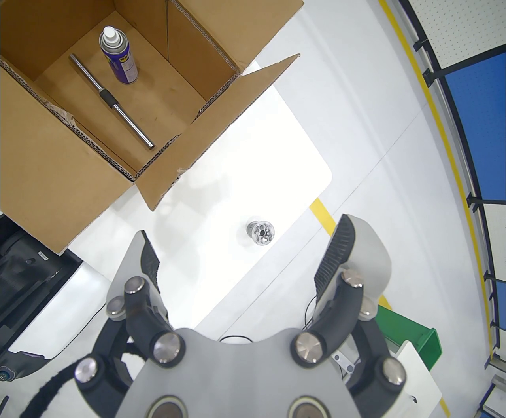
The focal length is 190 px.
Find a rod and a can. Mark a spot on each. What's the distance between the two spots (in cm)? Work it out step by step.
Rod: pixel (111, 101), depth: about 35.9 cm
Can: pixel (118, 55), depth: about 28.9 cm
Offset in the image plane: about 6.8 cm
Depth offset = 35.9 - 28.9 = 7.0 cm
Distance = sqrt(offset in the image plane^2 + depth offset^2) = sqrt(6.8^2 + 7.0^2) = 9.8 cm
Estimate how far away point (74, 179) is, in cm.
23.3
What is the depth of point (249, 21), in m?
0.260
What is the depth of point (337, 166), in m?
1.335
